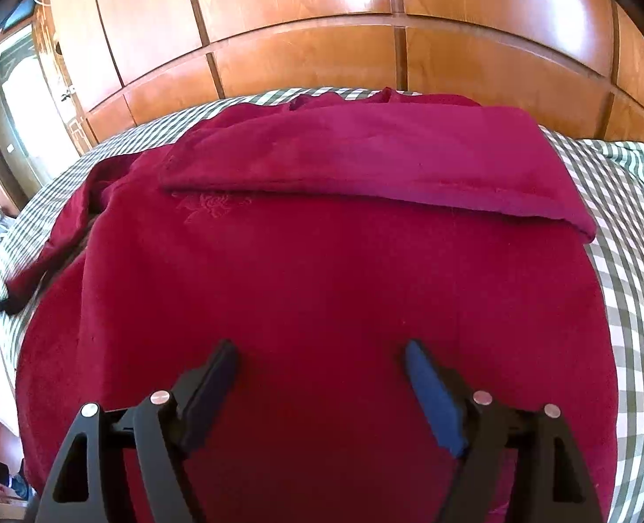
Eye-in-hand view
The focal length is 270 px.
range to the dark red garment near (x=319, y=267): 13.6 centimeters
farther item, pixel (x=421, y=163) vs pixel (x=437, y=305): Pixel (x=421, y=163)
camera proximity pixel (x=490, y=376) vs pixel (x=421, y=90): Pixel (x=490, y=376)
